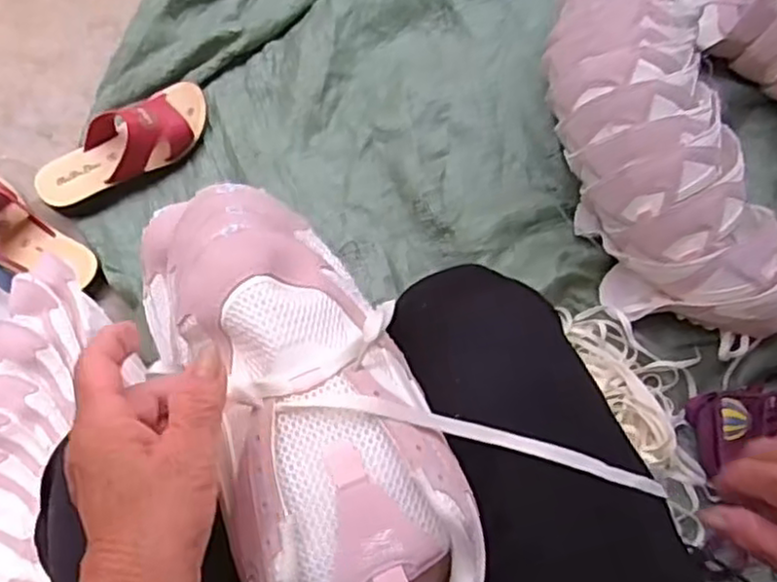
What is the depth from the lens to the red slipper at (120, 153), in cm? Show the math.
Edges: (33, 182), (207, 109)
Actual span across the line of sight ≈ 22.8 cm
Span in the image = √((207 − 33)² + (182 − 109)²) = 189 px
Focal length ≈ 700 px
Depth = focal length × actual span / span in the image = 700 × 22.8 / 189 = 84.4 cm
